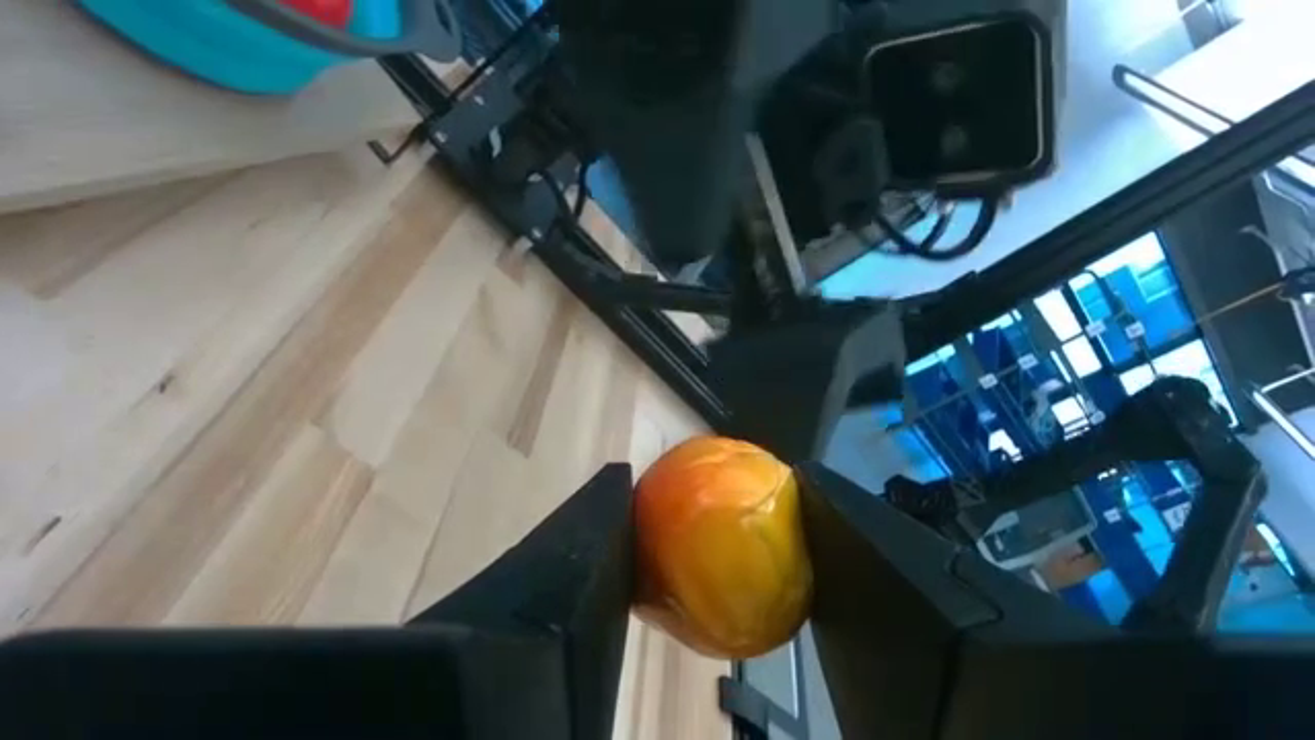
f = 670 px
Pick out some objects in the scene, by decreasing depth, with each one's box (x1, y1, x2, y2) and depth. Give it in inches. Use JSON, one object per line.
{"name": "wooden board", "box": [0, 148, 729, 740], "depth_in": 14.2}
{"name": "blue bowl", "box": [78, 0, 401, 95], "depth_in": 11.8}
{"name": "wooden board", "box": [0, 0, 419, 212], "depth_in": 10.9}

